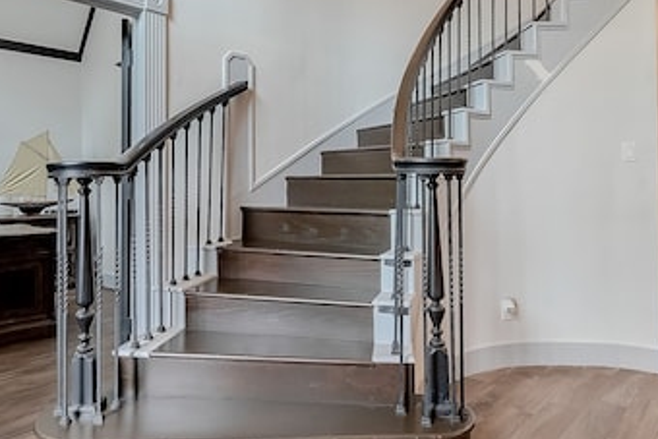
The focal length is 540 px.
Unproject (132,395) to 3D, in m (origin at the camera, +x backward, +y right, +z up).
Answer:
(-2.23, -0.80, -0.70)

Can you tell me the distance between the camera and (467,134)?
3.06 meters

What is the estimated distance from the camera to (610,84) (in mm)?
3173

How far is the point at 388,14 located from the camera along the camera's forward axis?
4.13 m

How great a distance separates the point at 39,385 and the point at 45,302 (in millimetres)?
1081

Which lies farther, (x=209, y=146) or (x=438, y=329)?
(x=209, y=146)

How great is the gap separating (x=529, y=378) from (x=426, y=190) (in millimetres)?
1660

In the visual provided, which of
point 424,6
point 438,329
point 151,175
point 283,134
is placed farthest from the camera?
point 424,6

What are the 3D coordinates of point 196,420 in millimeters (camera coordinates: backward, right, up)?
(-2045, -491, -732)

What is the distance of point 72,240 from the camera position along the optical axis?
4.84 m

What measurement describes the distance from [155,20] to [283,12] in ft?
3.15

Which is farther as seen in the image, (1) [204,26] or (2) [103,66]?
(2) [103,66]

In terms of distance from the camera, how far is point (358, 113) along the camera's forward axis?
4024 mm

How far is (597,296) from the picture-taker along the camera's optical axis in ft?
10.7

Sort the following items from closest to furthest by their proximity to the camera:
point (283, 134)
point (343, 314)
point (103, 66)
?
point (343, 314) < point (283, 134) < point (103, 66)

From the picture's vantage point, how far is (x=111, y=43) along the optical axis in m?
5.74

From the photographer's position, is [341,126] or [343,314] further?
[341,126]

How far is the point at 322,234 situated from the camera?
10.0ft

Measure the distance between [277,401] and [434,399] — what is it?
61 cm

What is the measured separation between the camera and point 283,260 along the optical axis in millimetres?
2818

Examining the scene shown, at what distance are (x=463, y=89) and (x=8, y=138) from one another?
487 centimetres

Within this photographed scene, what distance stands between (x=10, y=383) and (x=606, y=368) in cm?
336

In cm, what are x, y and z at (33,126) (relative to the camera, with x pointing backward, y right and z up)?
(-591, -331, 105)
